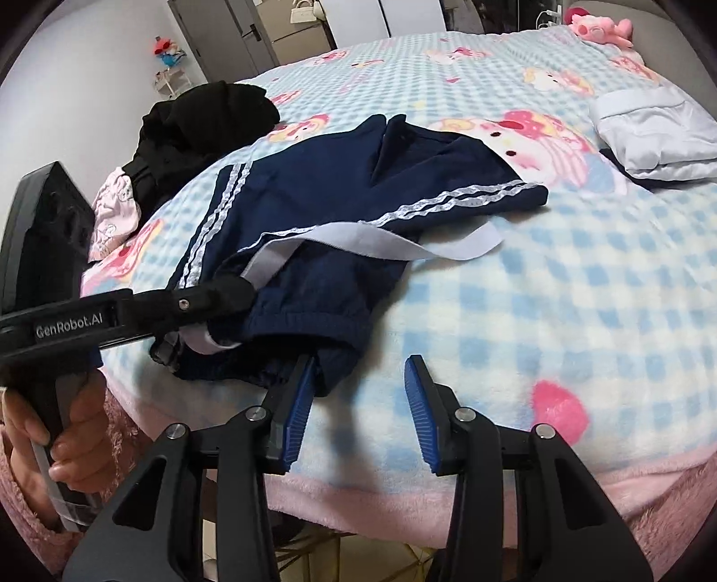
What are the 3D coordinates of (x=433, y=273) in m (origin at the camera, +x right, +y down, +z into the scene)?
(0.042, -0.010, 0.152)

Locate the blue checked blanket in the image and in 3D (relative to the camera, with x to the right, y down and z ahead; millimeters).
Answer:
[539, 291], at (96, 0, 125)

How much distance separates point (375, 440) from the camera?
0.114 m

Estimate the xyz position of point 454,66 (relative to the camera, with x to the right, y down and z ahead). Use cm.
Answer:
(22.2, -51.6, 45.1)

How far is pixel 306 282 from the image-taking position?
0.140 meters

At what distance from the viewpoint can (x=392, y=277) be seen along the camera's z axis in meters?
0.151

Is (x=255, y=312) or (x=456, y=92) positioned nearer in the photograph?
(x=255, y=312)

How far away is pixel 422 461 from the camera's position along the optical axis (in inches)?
4.06

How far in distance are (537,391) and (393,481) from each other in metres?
0.077

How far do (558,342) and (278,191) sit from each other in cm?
25.4

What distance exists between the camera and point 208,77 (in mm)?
2004

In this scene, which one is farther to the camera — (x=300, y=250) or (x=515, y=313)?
(x=300, y=250)

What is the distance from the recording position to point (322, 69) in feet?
2.474

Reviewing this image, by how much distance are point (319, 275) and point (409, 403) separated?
7.5cm

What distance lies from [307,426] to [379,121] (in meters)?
0.284

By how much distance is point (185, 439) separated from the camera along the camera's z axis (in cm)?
6.0

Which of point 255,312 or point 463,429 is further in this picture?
point 255,312

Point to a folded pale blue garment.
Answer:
(655, 129)

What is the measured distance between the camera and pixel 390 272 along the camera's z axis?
5.93 inches

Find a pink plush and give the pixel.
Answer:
[600,25]
